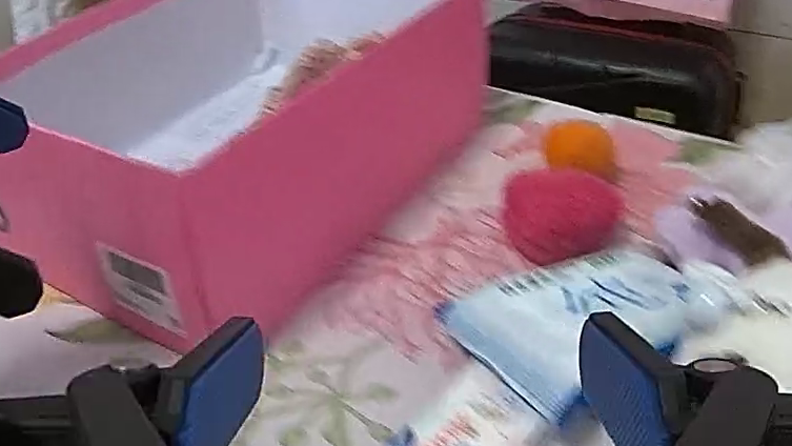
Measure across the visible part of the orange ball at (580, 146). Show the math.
Actual span ~ 4.6 cm
Edges: (543, 137), (617, 156)
Span in the image = sqrt((617 - 543)**2 + (156 - 137)**2) = 76 px
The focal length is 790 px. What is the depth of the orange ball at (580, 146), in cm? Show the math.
Depth = focal length * actual span / span in the image = 790 * 4.6 / 76 = 47.8 cm
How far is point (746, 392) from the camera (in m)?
0.089
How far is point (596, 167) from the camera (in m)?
0.454
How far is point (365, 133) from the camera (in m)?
0.399
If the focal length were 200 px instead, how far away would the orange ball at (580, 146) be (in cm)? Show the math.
Depth = focal length * actual span / span in the image = 200 * 4.6 / 76 = 12.1 cm
